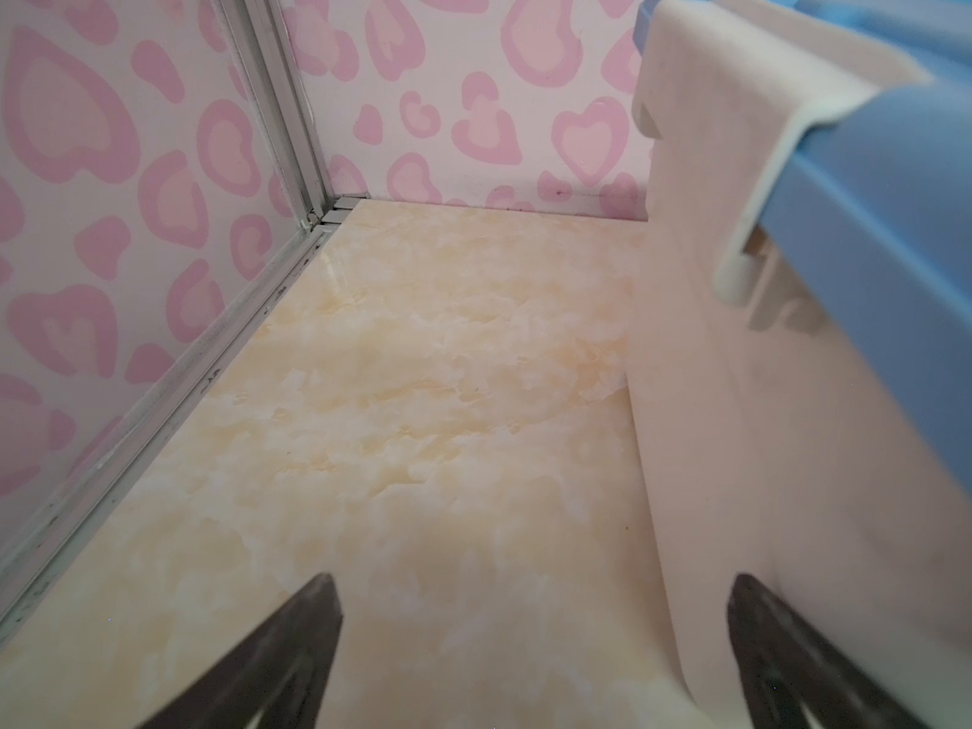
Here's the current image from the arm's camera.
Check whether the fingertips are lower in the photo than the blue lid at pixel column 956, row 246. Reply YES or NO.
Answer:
YES.
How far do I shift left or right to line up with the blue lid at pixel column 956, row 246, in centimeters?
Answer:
Just about 4.5 cm right.
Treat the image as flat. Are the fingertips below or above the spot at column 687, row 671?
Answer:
The fingertips appear above the spot at column 687, row 671 in the image.
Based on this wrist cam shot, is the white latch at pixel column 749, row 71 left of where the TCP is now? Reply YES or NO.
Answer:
NO.
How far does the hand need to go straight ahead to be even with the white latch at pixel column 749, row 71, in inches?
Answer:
Approximately 0.8 in.
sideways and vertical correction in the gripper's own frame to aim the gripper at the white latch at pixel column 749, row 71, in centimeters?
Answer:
Move the gripper 3.8 cm right and 9.8 cm up.
